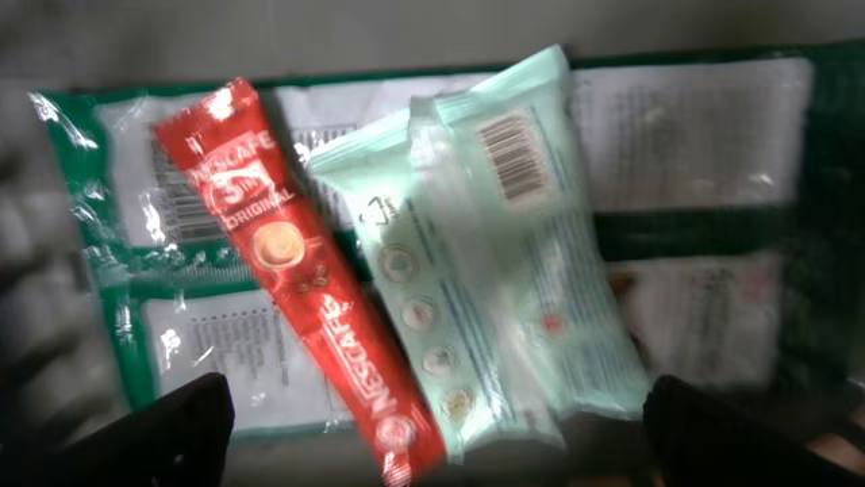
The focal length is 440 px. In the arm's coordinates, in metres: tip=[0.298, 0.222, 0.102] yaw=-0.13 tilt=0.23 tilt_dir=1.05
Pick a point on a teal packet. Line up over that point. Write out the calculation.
Teal packet: pixel (464, 276)
Going straight down, the gripper lands at: (416, 296)
Offset right in the picture ~ 0.016 m
Offset up in the picture ~ 0.007 m
Picture right, in the arm's axes = (cos(yaw), sin(yaw)) = (cos(-0.13), sin(-0.13)) = (0.992, -0.130)
Picture up, in the arm's axes = (-sin(yaw), cos(yaw)) = (0.130, 0.992)
Move = offset right * picture right + offset up * picture up = 0.016 * (0.992, -0.130) + 0.007 * (0.130, 0.992) = (0.017, 0.005) m
New position = tip + move = (0.298, 0.222) + (0.017, 0.005) = (0.315, 0.227) m
Distance to move = sqrt(0.017**2 + 0.005**2) = 0.018 m
Lined up to begin with (within 0.02 m)? 0.018 < 0.02, so yes
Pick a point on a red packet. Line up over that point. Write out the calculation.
Red packet: pixel (218, 141)
Going straight down, the gripper lands at: (416, 296)
Offset right in the picture ~ -0.066 m
Offset up in the picture ~ 0.053 m
Picture right, in the arm's axes = (cos(yaw), sin(yaw)) = (cos(-0.13), sin(-0.13)) = (0.992, -0.130)
Picture up, in the arm's axes = (-sin(yaw), cos(yaw)) = (0.130, 0.992)
Move = offset right * picture right + offset up * picture up = -0.066 * (0.992, -0.130) + 0.053 * (0.130, 0.992) = (-0.059, 0.061) m
New position = tip + move = (0.298, 0.222) + (-0.059, 0.061) = (0.239, 0.283) m
Distance to move = sqrt((-0.059)**2 + 0.061**2) = 0.085 m
Lined up to begin with (within 0.02 m)? 0.085 >= 0.02, so no
